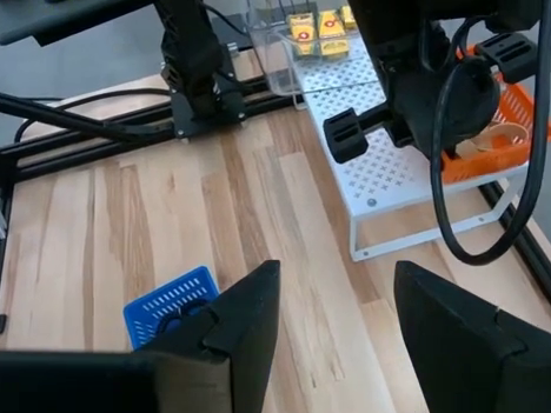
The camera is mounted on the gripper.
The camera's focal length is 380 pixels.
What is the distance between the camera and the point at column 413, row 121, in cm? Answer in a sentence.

Along the camera's viewing axis, the point at column 413, row 121 is 28.3 cm out.

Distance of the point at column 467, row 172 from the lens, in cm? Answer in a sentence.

The depth of the point at column 467, row 172 is 38.1 cm.

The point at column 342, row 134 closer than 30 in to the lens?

yes

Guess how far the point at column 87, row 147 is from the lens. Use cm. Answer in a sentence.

Seen from the camera, the point at column 87, row 147 lies at a depth of 69.7 cm.

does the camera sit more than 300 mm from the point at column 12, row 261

yes

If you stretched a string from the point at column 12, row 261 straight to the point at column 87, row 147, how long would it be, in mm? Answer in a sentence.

In the real scene, the point at column 12, row 261 and the point at column 87, row 147 are separated by 220 mm, point to point.

